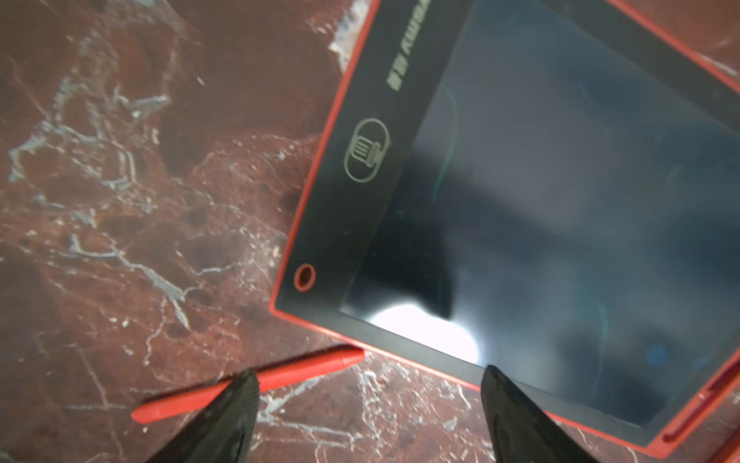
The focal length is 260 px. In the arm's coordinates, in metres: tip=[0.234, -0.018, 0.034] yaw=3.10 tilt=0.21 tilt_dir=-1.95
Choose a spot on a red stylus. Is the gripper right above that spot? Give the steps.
Red stylus: pixel (345, 355)
Going straight down, the gripper lands at: (366, 341)
Offset right in the image ≈ -0.010 m
Offset up in the image ≈ -0.008 m
Image right, in the arm's axes = (cos(yaw), sin(yaw)) = (cos(3.10), sin(3.10)) = (-0.999, 0.042)
Image up, in the arm's axes = (-sin(yaw), cos(yaw)) = (-0.042, -0.999)
Move = offset right × image right + offset up × image up = -0.010 × (-0.999, 0.042) + (-0.008) × (-0.042, -0.999) = (0.010, 0.008) m
Target = tip + move = (0.234, -0.018) + (0.010, 0.008) = (0.244, -0.010) m
Distance to move = √(0.010² + 0.008²) = 0.013 m
Lined up (within 0.02 m)? 0.013 < 0.02, so yes
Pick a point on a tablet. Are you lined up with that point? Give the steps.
Tablet: pixel (517, 224)
Going straight down, the gripper lands at: (366, 341)
Offset right in the image ≈ 0.059 m
Offset up in the image ≈ 0.049 m
Image right, in the arm's axes = (cos(yaw), sin(yaw)) = (cos(3.10), sin(3.10)) = (-0.999, 0.042)
Image up, in the arm's axes = (-sin(yaw), cos(yaw)) = (-0.042, -0.999)
Move = offset right × image right + offset up × image up = 0.059 × (-0.999, 0.042) + 0.049 × (-0.042, -0.999) = (-0.061, -0.046) m
Target = tip + move = (0.234, -0.018) + (-0.061, -0.046) = (0.173, -0.064) m
Distance to move = √((-0.061)² + (-0.046)²) = 0.076 m
Lined up (within 0.02 m)? 0.076 ≥ 0.02, so no
